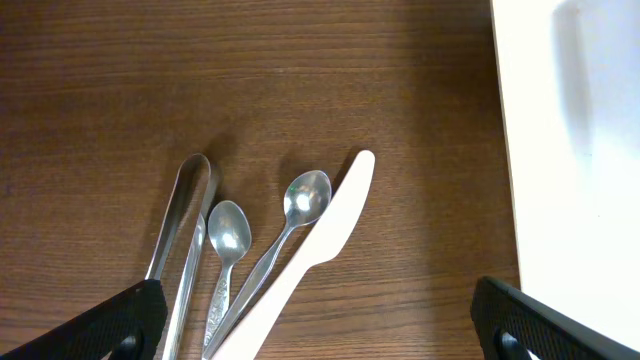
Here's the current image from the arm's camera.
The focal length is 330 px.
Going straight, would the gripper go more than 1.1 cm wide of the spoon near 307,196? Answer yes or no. Yes
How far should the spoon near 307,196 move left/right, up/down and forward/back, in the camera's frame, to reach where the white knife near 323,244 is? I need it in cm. Right 1.0 cm; down 3.1 cm; forward 1.1 cm
